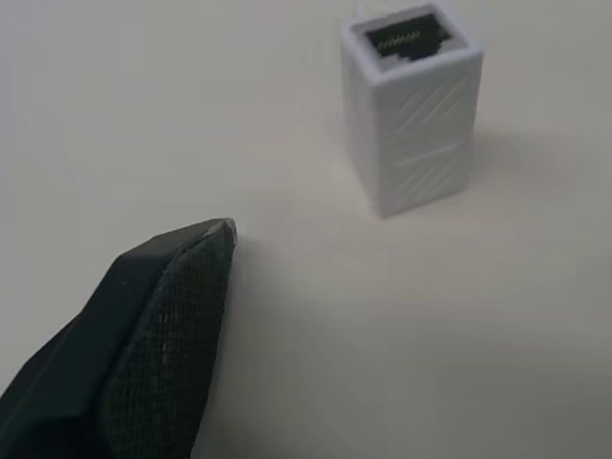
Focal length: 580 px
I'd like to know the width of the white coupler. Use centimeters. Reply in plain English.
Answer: To fit around the white coupler, the fingers should spread 2.4 centimetres.
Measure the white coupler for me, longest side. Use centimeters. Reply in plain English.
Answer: At full length, the white coupler measures close to 3.7 centimetres.
